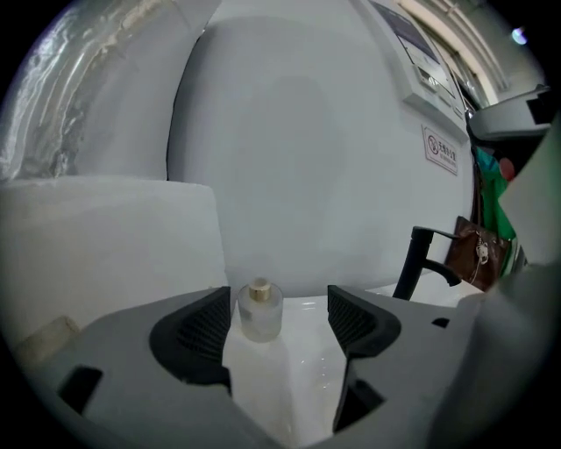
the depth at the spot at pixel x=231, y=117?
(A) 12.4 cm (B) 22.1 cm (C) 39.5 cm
(B)

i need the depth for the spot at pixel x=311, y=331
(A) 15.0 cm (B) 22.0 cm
(B)

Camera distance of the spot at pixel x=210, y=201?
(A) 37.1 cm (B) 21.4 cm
(B)

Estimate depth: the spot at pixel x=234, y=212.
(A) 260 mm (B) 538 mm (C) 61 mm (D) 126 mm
(A)

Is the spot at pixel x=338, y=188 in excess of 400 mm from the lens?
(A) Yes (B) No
(B)

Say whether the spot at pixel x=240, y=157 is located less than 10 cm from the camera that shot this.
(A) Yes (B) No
(B)

